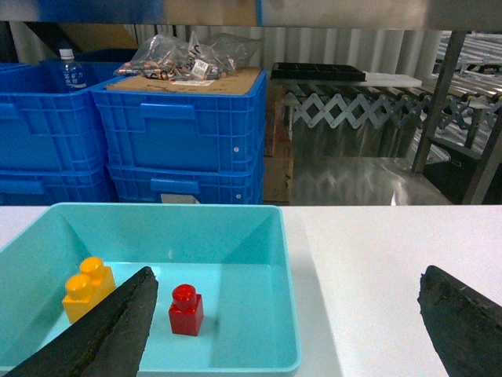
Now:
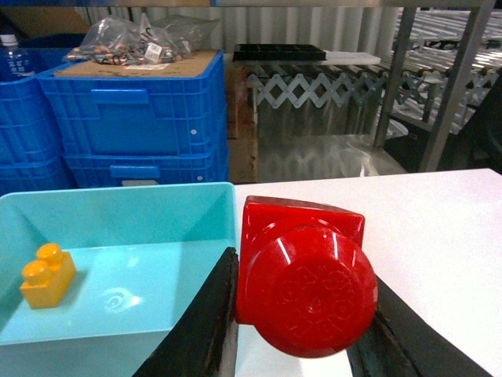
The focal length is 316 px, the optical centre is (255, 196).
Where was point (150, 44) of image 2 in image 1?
[197, 61]
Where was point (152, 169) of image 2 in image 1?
[192, 184]
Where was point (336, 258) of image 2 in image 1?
moved
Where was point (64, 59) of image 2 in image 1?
[115, 73]
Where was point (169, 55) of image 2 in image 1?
[215, 72]
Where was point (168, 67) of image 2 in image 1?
[213, 84]
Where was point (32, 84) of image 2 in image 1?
[86, 96]
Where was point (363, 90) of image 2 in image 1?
[403, 113]
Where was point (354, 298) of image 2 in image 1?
on the gripper
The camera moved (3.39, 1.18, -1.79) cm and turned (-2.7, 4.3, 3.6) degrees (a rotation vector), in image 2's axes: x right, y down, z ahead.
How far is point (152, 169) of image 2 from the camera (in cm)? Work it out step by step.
Match in image 1: (192, 184)
Lens distortion: small
With the camera's turn undone = (192, 184) rotated by (2.7, -4.3, -3.6) degrees = (166, 174)
Parallax in x = 166 - 152 = 14 px
Pixels from centre = 166 - 255 = -89 px
Depth = (focal length * move right - pixels from centre * move ahead) / parallax = (316 * 3.39 - (-89) * (-1.79)) / 14 = (1071.24 - 159.31) / 14 = 911.93 / 14 = 65.1 cm
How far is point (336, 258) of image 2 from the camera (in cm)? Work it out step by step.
Match in image 1: it moved, so can't triangulate
Estimated depth ≈ 6.5 cm
